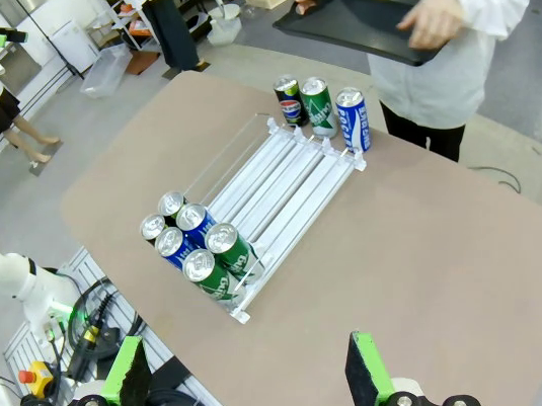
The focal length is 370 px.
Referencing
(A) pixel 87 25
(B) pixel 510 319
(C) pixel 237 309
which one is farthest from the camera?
(A) pixel 87 25

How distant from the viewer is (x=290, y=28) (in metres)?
0.739

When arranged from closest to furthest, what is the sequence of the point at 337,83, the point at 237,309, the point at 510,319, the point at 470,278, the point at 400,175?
the point at 510,319 → the point at 470,278 → the point at 237,309 → the point at 400,175 → the point at 337,83

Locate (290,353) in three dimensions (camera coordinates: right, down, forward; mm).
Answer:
(32, 240, 554)

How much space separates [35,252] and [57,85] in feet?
7.570

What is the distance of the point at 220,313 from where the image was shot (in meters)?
0.630

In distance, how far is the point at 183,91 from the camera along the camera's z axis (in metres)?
1.054

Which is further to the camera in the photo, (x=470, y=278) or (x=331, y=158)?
(x=331, y=158)

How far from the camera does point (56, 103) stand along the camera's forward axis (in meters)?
3.430

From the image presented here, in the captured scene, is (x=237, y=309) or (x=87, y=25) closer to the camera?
(x=237, y=309)

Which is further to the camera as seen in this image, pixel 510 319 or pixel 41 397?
pixel 41 397

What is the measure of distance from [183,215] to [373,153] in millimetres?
386

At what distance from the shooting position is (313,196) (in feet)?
2.279

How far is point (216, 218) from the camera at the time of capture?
740 millimetres

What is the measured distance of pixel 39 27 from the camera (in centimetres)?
305.1

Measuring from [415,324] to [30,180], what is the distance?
10.723ft

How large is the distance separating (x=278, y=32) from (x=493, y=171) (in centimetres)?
195.4

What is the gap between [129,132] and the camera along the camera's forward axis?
103.7cm

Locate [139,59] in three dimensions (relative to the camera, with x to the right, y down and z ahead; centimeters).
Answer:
(-122.3, -137.4, 315.0)

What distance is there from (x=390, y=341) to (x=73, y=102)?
12.168 ft

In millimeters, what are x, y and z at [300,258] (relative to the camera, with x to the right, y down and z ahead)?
(52, 97, 640)

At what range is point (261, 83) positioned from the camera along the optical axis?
240.0 centimetres

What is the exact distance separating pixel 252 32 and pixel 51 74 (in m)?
2.380
